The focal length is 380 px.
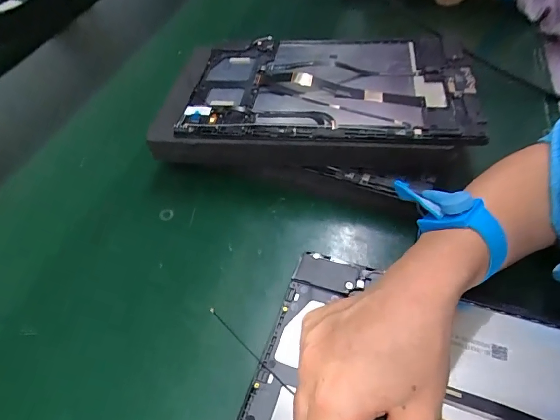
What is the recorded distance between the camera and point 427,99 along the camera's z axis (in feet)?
1.03

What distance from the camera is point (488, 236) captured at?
0.21 meters

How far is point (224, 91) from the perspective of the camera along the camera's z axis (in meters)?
0.34

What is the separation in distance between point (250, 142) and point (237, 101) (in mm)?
52

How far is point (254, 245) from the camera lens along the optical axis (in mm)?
300

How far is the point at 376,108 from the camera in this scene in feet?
1.02

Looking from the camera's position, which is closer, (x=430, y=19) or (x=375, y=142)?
(x=375, y=142)

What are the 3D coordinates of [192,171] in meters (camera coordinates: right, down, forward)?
(-0.076, -0.034, 0.336)

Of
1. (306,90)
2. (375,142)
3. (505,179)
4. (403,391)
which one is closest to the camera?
(403,391)

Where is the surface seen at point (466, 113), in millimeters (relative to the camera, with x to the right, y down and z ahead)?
(145, -75, 298)

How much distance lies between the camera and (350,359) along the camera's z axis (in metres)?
0.16

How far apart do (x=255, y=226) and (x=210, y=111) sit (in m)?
0.10

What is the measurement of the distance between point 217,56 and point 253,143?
5.35 inches

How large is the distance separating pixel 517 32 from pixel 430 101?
0.27m

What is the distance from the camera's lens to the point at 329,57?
1.194 ft

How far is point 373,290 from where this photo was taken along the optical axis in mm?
190

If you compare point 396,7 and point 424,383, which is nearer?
point 424,383

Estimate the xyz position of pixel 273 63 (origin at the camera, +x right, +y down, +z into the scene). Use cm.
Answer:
(-0.6, -13.7, 36.0)

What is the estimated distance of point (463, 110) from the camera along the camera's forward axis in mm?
299

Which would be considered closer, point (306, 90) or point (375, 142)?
point (375, 142)

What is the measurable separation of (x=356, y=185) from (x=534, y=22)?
14.50 inches

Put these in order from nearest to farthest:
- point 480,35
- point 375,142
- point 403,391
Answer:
point 403,391 < point 375,142 < point 480,35

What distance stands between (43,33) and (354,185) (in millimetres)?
698
